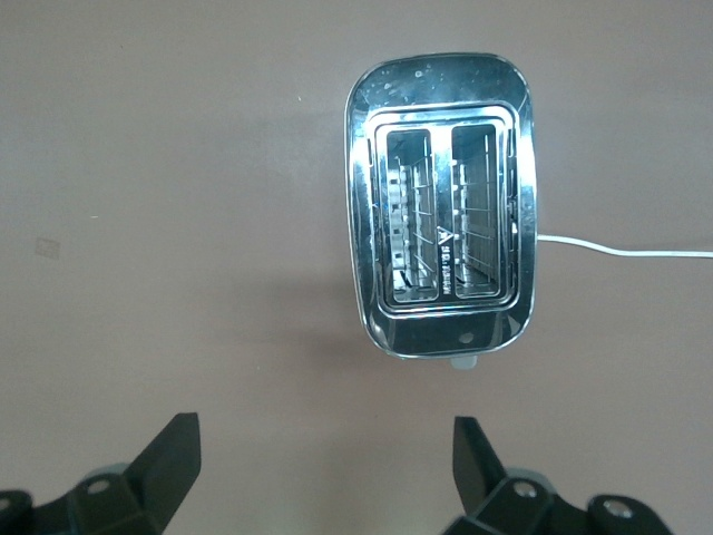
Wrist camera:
### Looking at this photo, what's the depth of the point at x=189, y=352, in centimeters? Leave out the unit.
56.0

### Would the point at x=38, y=21 be more than 100 centimetres from the camera in this shot? Write 1 for yes and 0 for no.
0

### Depth reading at the point at x=274, y=133, in centimeters? Leave out the unit.
51.8

### What's the distance to the point at x=577, y=397 from the camera position, in centimeters? Leave out the unit.
57.4

### distance the point at x=274, y=133 and the point at x=38, y=21
In centimeters, please. Leave out the unit.
29.8

### Guess how far the point at x=570, y=119 is from the lens. In centimeters, please. Leave out the unit.
51.8

### From the camera, how far is the point at x=277, y=489, in centimeters? Leave out the unit.
59.2

